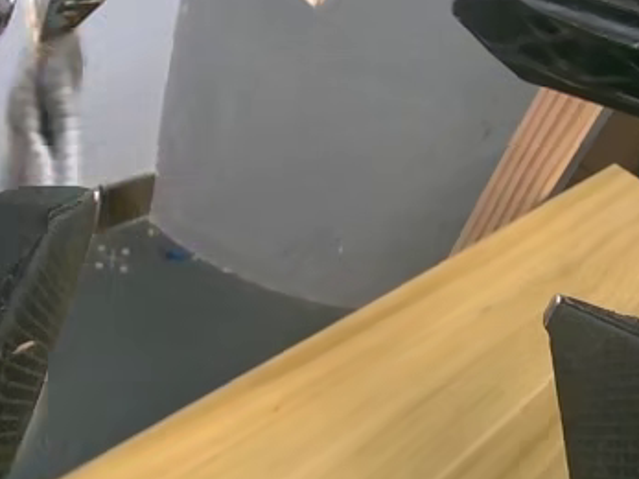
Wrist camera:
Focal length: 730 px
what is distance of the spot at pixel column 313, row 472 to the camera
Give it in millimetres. 333
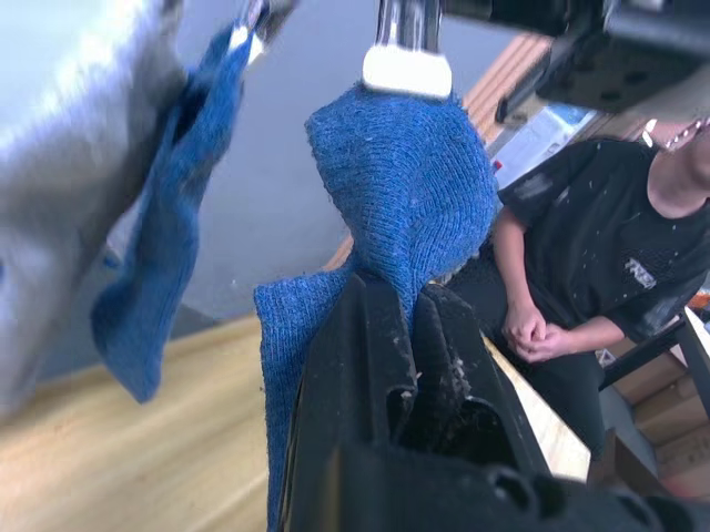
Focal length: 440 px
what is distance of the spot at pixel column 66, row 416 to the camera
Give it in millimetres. 235
